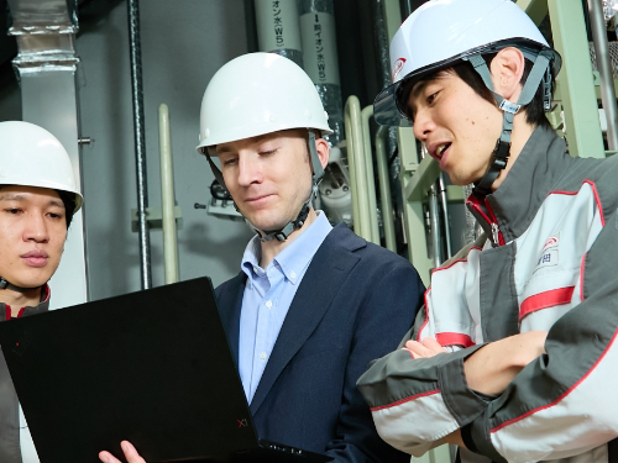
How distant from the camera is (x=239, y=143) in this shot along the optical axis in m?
1.84

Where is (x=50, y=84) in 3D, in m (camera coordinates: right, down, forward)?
(-1.04, -0.59, 3.57)

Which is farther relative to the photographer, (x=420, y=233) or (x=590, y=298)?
(x=420, y=233)

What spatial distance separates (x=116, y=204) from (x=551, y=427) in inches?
137

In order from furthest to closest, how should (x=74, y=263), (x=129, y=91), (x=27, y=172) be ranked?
(x=129, y=91)
(x=74, y=263)
(x=27, y=172)

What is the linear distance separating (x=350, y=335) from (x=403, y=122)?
1.65 ft

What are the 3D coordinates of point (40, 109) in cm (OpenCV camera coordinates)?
(-107, -49, 354)

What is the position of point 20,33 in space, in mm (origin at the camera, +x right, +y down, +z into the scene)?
(-1157, -794, 3562)

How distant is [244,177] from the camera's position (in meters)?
1.77

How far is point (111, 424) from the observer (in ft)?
4.27

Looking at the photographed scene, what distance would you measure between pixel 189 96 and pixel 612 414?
3.70 m

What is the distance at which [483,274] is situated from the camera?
1410 mm

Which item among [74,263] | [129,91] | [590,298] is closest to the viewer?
[590,298]

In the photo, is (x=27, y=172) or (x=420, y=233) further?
(x=420, y=233)

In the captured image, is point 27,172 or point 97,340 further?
point 27,172

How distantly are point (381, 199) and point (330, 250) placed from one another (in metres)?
2.29

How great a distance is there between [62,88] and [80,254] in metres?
0.75

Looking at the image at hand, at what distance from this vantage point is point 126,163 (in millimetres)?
4430

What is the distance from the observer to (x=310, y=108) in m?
1.90

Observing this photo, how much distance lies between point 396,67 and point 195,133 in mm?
3001

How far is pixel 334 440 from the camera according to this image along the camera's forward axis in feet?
5.03

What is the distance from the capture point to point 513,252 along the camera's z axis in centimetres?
138

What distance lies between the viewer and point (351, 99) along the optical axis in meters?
3.43
